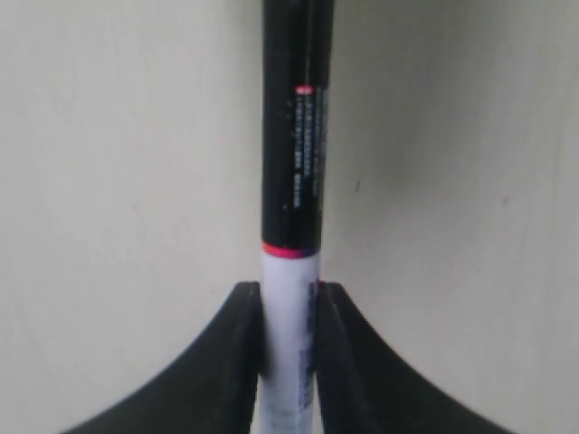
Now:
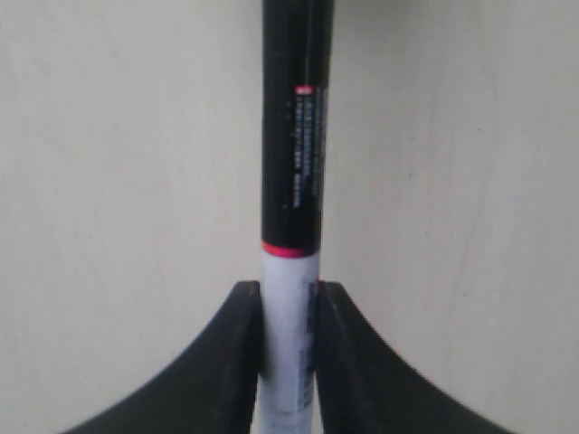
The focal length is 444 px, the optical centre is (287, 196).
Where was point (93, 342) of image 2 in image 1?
[78, 230]
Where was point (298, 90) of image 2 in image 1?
moved
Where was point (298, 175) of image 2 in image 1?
moved
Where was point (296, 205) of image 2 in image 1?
moved
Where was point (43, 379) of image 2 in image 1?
[24, 290]
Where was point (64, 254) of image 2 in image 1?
[29, 108]
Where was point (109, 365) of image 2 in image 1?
[100, 260]
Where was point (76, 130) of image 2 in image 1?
out of view
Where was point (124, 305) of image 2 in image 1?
[110, 171]
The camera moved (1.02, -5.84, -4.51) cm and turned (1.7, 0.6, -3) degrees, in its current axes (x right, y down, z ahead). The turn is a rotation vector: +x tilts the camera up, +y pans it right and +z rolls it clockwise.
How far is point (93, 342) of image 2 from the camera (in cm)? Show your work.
Same point in image 1: (78, 230)
Lens distortion: small
Corrected for the turn = (78, 230) rotated by (-1.7, -0.6, 3) degrees = (70, 232)
Disparity in y = 232 - 342 = -110 px
Pixels from centre = 232 - 196 = 36 px
Depth = (focal length * move down - pixels from centre * move ahead) / disparity = (444 * (-5.84) - 36 * (-4.51)) / (-110) = (-2592.96 - (-162.36)) / (-110) = -2430.6 / (-110) = 22.1 cm
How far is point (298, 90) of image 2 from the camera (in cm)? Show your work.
Same point in image 1: it moved, so can't triangulate
Estimated depth ≈ 8.4 cm
